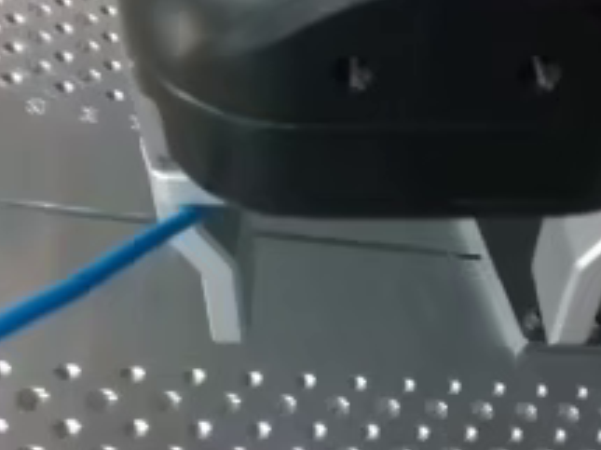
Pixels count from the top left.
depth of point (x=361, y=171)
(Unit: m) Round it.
It's roughly 0.09 metres from the lens.

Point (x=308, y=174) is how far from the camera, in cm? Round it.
That's 9 centimetres.

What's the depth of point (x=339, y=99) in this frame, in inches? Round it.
Estimated at 3 inches.

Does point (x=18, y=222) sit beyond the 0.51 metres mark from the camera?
No

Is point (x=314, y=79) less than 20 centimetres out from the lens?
Yes

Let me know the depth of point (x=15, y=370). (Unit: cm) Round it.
About 26 centimetres.

